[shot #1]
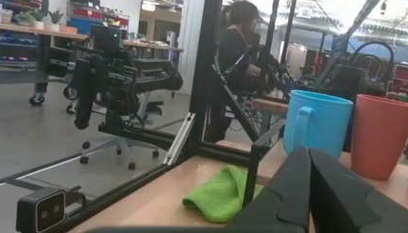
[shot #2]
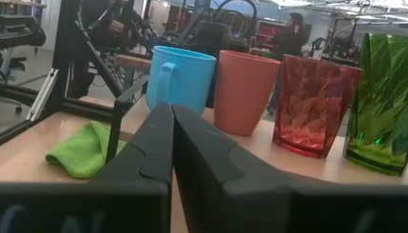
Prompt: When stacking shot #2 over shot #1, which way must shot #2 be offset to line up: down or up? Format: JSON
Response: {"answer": "down"}

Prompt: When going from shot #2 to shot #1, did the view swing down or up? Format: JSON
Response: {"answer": "up"}

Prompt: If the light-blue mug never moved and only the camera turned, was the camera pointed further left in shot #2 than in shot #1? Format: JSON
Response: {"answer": "no"}

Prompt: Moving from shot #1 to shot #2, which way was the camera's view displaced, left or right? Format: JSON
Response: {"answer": "right"}

